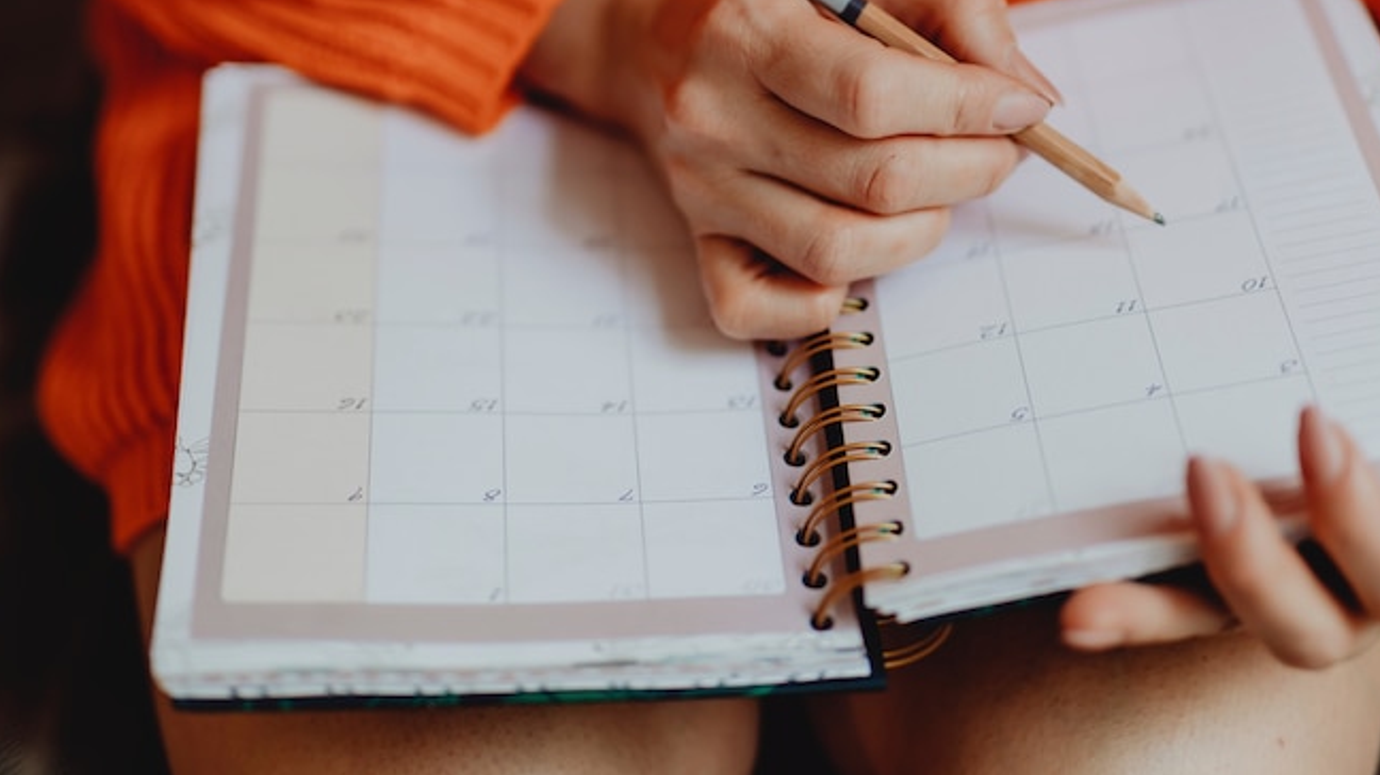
Point (665, 356) has a depth from the camera of 58.4 cm.
The calendar page at pixel (1197, 301) and the spiral binding at pixel (831, 463) sit about 9.5 cm from each other.
The distance from the camera to the open planner at pixel (855, 460) is 55.1 cm.
From the wooden pencil at pixel (923, 47) to the open planner at pixel (855, 460) it is 10.0 cm.
The actual distance between point (1021, 392) and point (665, 356) is close to 9.3 cm.
The 3D distance between point (205, 599) and point (1195, 152) comes to 26.4 cm.
Seen from the camera, the spiral binding at pixel (831, 463) lies at a depth of 55.3 cm.
